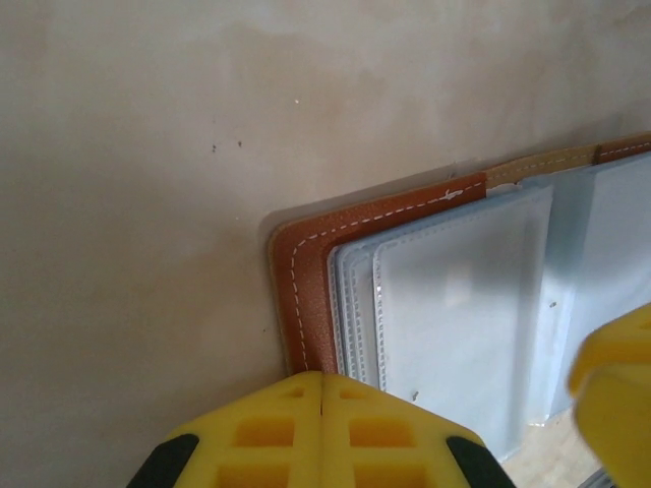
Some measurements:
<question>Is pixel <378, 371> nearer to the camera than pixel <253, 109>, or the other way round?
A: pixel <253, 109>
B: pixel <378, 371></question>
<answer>A: pixel <253, 109></answer>
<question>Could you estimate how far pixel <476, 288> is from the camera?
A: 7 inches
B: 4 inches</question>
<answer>B: 4 inches</answer>
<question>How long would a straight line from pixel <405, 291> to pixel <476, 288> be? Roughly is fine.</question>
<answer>1 inch.</answer>
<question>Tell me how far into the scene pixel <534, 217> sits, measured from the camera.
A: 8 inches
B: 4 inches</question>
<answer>B: 4 inches</answer>
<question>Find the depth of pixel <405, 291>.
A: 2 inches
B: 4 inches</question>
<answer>B: 4 inches</answer>
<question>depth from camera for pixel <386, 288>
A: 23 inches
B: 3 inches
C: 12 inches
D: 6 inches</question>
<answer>B: 3 inches</answer>
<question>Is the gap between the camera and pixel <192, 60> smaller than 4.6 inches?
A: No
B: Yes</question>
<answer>B: Yes</answer>
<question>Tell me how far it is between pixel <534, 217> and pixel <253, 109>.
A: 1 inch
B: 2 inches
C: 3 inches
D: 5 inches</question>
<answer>C: 3 inches</answer>
